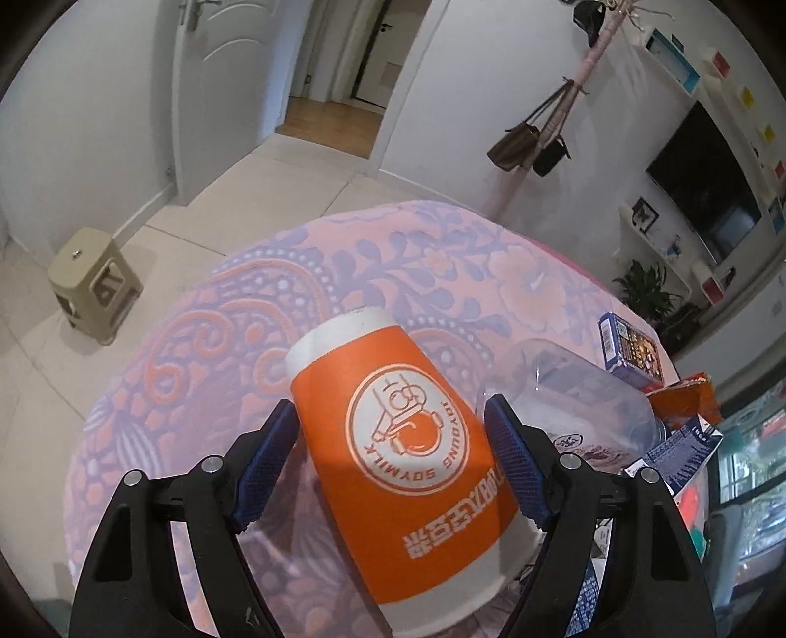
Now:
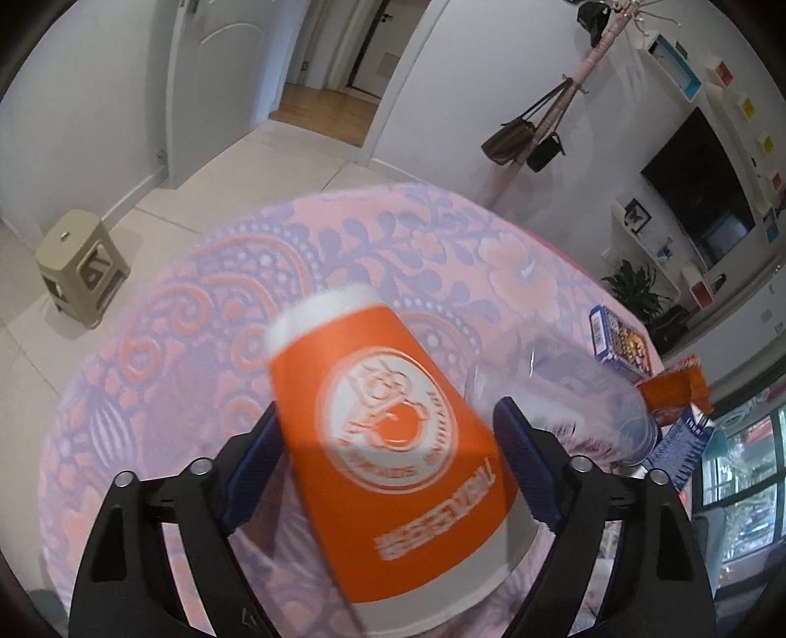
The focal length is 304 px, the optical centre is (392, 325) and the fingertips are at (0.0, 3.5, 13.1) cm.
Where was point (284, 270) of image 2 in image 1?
[301, 294]
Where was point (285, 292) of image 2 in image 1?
[303, 315]
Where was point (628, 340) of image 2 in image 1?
[638, 345]
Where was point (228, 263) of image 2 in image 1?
[246, 289]
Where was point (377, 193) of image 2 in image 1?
[386, 212]
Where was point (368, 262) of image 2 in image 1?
[382, 283]
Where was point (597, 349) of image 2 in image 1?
[606, 356]
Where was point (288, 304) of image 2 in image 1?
[306, 327]
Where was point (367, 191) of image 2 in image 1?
[377, 211]
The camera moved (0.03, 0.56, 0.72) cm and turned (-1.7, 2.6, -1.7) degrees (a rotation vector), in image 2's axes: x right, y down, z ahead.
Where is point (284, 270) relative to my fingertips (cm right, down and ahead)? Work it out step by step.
Same point in image 1: (301, 294)
Lens distortion: too large to triangulate
Estimated depth ≈ 16.1 cm
Right of the camera ≈ -6.1 cm
Down from the camera ≈ -3.1 cm
Offset = (right, down, depth) - fingertips = (-6.1, -3.1, 16.1) - (0.0, 3.5, 13.1) = (-6.1, -6.6, 3.0) cm
Between the fingers? no
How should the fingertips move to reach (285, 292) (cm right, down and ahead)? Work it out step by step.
Same point in image 1: (303, 315)
Lens distortion: too large to triangulate
Estimated depth ≈ 15.4 cm
Right of the camera ≈ -5.7 cm
Down from the camera ≈ -1.8 cm
Offset = (right, down, depth) - fingertips = (-5.7, -1.8, 15.4) - (0.0, 3.5, 13.1) = (-5.7, -5.3, 2.3) cm
Between the fingers? no
